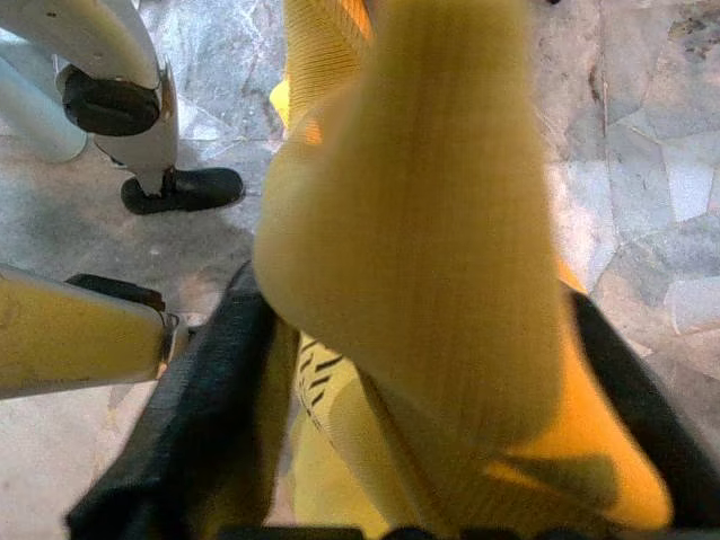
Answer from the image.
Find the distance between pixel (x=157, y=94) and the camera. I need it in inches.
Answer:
~16.6in
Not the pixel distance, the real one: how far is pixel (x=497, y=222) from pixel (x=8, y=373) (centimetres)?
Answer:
~27.3cm
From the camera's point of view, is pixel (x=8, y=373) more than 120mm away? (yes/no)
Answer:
yes
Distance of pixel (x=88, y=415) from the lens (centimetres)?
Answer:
~69.7cm
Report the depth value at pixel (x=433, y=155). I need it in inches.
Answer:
~2.5in
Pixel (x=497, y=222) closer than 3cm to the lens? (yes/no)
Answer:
no
